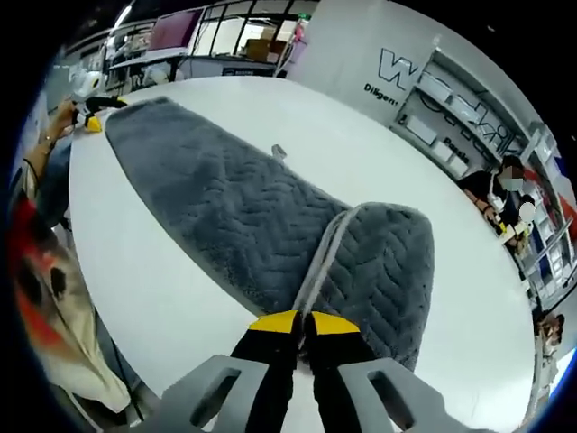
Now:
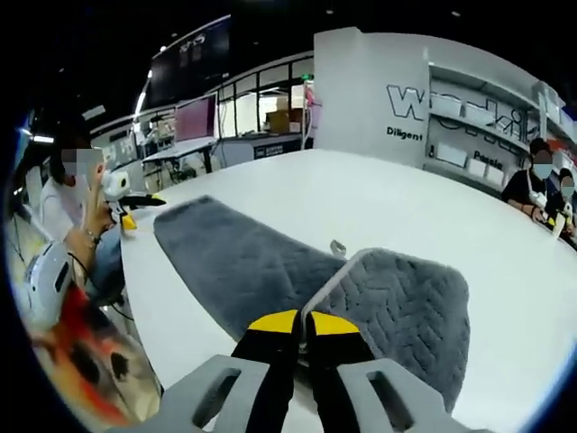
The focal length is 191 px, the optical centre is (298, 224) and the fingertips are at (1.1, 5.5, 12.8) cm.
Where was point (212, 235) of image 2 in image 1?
[161, 130]
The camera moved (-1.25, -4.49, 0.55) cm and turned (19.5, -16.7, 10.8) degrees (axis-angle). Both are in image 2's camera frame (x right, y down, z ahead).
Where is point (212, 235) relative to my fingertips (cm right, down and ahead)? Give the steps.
In image 1: (161, 130)
Lens distortion: too large to triangulate
Estimated depth: about 32.2 cm
Right of the camera: about -15.7 cm
Down from the camera: about 2.1 cm
From the fingertips = (right, down, depth) - fingertips = (-15.7, 2.1, 32.2) - (1.1, 5.5, 12.8) = (-16.8, -3.4, 19.4) cm
Between the fingers? no
